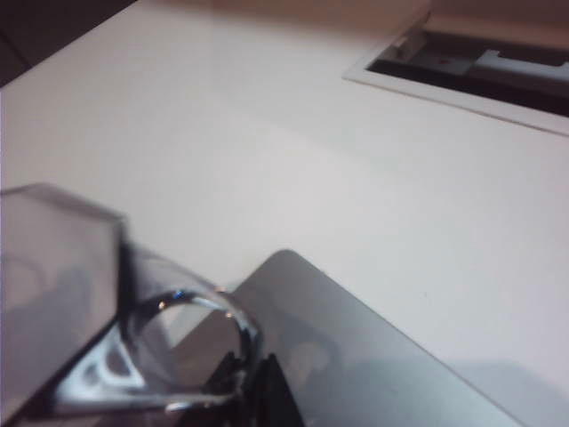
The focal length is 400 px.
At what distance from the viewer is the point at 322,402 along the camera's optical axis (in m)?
0.153

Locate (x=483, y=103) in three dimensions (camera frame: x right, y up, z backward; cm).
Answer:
(12.4, 7.0, -26.1)

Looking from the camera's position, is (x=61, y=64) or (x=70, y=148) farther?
(x=61, y=64)

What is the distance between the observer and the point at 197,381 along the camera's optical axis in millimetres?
171

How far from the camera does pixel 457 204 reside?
0.217 meters

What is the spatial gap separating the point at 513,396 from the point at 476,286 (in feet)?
0.157

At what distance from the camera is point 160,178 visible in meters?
0.321

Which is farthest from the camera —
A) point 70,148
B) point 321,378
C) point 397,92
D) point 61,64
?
point 61,64

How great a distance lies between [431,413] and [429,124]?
0.183 m

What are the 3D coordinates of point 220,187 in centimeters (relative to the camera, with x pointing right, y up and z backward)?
(-4.9, 1.8, -29.0)

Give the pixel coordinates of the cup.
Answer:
(62,302)

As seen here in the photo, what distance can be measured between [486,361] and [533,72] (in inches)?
7.88

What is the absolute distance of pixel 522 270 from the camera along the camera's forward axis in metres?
0.183

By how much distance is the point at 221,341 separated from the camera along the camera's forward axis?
184 mm

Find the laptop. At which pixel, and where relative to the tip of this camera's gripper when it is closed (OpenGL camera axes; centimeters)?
[356, 356], offset (3.5, -2.0, -6.5)

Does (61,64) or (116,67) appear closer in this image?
(116,67)

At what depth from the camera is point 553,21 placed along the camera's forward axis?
11.18 inches

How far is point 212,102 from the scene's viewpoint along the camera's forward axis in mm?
374

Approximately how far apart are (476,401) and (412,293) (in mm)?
61
